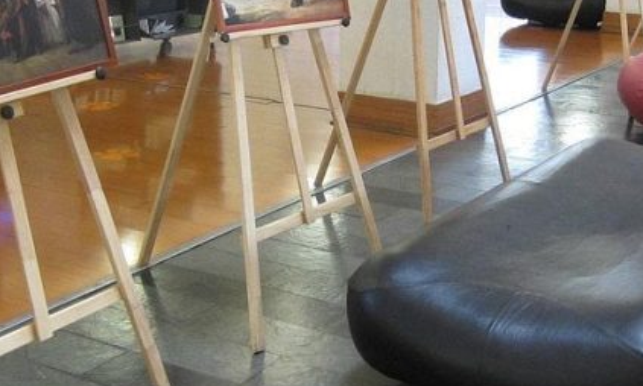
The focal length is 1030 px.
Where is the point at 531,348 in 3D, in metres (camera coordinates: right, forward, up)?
(0.46, 2.24, -0.34)

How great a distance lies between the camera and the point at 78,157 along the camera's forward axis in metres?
2.43

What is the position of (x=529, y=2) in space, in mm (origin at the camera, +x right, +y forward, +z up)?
(1756, 8480, 1607)

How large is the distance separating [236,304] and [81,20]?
1046mm

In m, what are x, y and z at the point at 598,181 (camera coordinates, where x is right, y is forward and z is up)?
(0.85, 3.10, 0.04)

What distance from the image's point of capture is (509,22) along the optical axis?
8.83 meters

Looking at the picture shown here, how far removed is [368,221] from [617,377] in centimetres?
126

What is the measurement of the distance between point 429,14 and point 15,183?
9.29 feet

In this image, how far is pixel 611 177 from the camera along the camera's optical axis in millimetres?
3145

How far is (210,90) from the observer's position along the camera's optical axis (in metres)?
6.00

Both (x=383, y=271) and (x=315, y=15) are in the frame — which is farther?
(x=315, y=15)

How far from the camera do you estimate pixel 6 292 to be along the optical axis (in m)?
3.23

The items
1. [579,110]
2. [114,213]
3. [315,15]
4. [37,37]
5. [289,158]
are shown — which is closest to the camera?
[37,37]

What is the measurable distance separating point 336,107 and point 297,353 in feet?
2.53

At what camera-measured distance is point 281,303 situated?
313 cm

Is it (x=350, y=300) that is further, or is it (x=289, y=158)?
(x=289, y=158)

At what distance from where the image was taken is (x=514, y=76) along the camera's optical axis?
6534 mm

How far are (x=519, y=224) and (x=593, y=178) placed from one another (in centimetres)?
49

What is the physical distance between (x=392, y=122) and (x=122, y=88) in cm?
187

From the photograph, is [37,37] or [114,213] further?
[114,213]

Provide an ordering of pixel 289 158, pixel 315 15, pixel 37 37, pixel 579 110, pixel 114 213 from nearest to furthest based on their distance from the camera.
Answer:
pixel 37 37 < pixel 315 15 < pixel 114 213 < pixel 289 158 < pixel 579 110

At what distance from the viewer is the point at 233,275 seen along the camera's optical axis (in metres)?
3.35

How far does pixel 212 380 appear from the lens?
2683 millimetres
